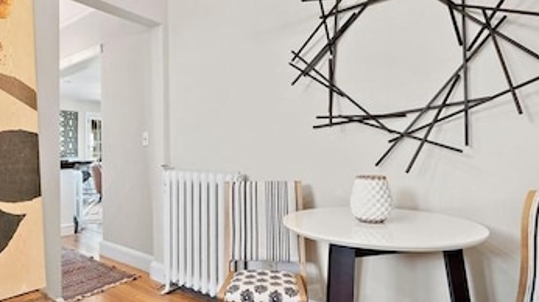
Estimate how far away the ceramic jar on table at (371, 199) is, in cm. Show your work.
Edge pixels: (372, 174), (371, 223)
Actual span ≈ 20.8 cm
Span in the image = sqrt((372 - 371)^2 + (223 - 174)^2) = 49 px
Focal length ≈ 350 px
Depth = focal length * actual span / span in the image = 350 * 20.8 / 49 = 148.6 cm
